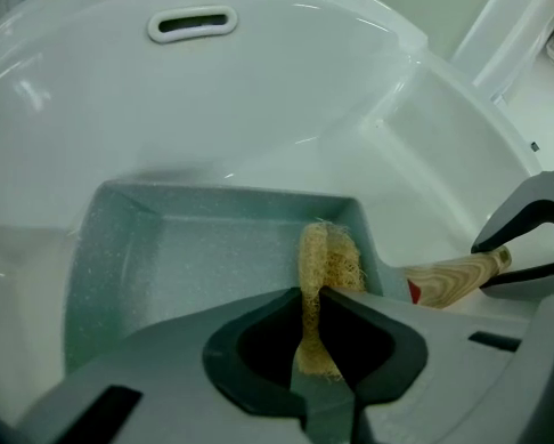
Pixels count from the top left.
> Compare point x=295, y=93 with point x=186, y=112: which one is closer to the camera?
point x=186, y=112
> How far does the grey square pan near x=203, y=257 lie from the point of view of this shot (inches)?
4.9
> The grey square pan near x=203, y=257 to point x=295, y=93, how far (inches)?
6.1
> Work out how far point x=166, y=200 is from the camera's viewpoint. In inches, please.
4.6
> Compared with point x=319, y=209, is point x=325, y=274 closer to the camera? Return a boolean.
True
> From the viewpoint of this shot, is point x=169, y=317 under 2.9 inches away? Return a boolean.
False
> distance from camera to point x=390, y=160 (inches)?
7.5
